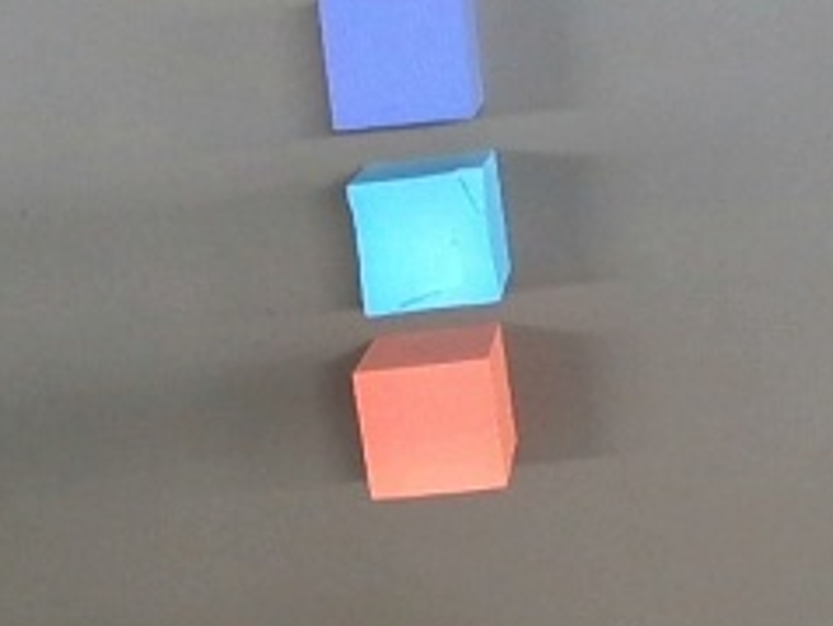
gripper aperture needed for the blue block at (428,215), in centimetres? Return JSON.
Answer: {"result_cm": 6}
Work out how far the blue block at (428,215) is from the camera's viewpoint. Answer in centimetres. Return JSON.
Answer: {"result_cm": 58}
